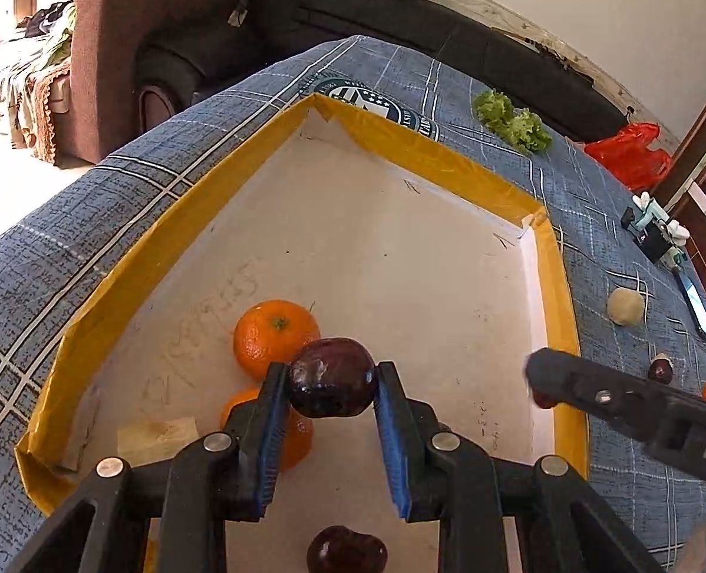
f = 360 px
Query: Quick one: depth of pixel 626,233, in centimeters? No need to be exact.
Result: 46 cm.
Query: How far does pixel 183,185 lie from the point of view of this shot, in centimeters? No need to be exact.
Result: 21 cm.
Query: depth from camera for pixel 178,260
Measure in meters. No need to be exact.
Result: 0.17 m.
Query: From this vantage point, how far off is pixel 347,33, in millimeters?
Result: 1203 mm.
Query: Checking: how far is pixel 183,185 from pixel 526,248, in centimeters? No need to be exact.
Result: 28 cm.
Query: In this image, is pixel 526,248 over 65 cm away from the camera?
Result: No.
